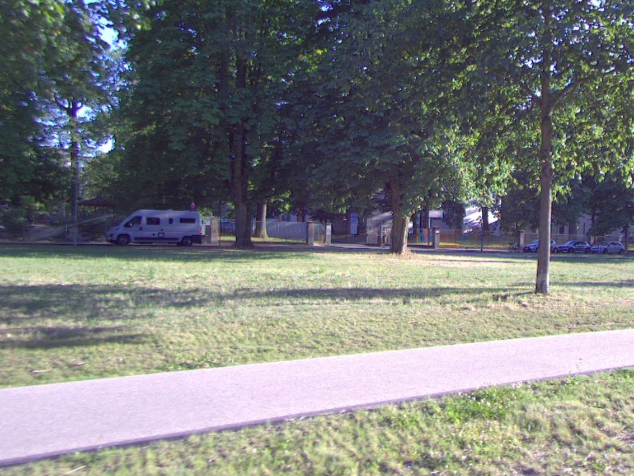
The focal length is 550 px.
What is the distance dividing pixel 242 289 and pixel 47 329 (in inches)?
178

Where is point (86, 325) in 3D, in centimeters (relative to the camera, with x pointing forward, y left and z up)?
(691, 266, -99)

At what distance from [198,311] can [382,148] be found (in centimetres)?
1629

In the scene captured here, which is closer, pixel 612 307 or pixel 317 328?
pixel 317 328

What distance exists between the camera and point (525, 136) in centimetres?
1174

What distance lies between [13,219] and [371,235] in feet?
112

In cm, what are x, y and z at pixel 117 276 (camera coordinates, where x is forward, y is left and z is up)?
(1272, 427, -80)

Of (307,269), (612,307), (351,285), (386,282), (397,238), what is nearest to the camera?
(612,307)

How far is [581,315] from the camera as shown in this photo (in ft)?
28.0

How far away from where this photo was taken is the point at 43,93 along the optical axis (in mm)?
8956

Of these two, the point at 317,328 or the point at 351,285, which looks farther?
the point at 351,285

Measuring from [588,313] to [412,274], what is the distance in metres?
7.00

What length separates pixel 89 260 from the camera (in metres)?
15.8

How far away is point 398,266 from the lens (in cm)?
1826

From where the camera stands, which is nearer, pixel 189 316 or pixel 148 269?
pixel 189 316

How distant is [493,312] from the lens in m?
8.46

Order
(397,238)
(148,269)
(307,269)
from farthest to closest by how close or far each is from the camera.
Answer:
1. (397,238)
2. (307,269)
3. (148,269)

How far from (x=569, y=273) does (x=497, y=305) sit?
406 inches

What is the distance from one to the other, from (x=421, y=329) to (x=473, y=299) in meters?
2.64

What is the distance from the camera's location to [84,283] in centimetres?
1129

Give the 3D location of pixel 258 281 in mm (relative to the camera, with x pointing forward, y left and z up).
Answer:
(12225, 1218, -919)

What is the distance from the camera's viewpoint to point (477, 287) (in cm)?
1182

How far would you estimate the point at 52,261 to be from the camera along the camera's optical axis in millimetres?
14960
